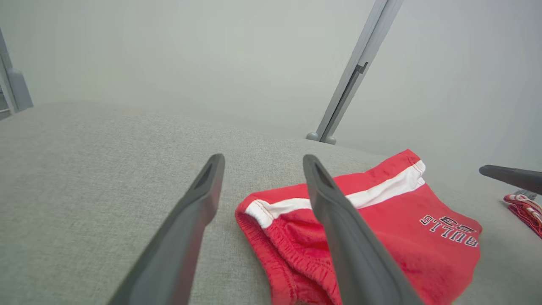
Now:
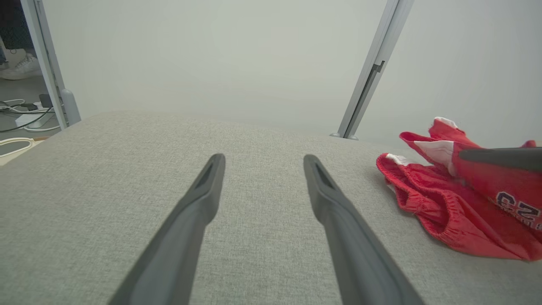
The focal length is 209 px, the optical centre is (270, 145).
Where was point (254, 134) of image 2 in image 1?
[226, 137]
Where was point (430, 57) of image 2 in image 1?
[412, 62]
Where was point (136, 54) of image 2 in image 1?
[96, 33]
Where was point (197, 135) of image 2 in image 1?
[157, 137]
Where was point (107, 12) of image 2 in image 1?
out of view
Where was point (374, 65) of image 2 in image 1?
[357, 66]
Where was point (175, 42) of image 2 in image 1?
[142, 23]
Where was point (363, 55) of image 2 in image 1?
[347, 54]
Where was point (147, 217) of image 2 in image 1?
[80, 249]
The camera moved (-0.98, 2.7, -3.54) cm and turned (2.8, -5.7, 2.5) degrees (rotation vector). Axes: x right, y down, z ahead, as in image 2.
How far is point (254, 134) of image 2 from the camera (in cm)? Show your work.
In image 1: (226, 137)
Lens distortion: small
Without the rotation = (226, 137) rotated by (-2.8, 5.7, -2.5) degrees = (247, 149)
Shift in y = 149 - 134 = 15 px
Pixels from centre = 149 - 145 = 4 px
Depth = (focal length * move down - pixels from centre * move ahead) / shift = (209 * 2.7 - 4 * (-3.54)) / 15 = (564.3 - (-14.16)) / 15 = 578.46 / 15 = 38.6 cm
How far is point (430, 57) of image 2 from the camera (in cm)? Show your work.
In image 1: (412, 62)
Lens distortion: small
Without the rotation = (412, 62) rotated by (-2.8, 5.7, -2.5) degrees = (438, 61)
Shift in x = 438 - 430 = 8 px, too small to triangulate
Estimated depth ~ 61.9 cm
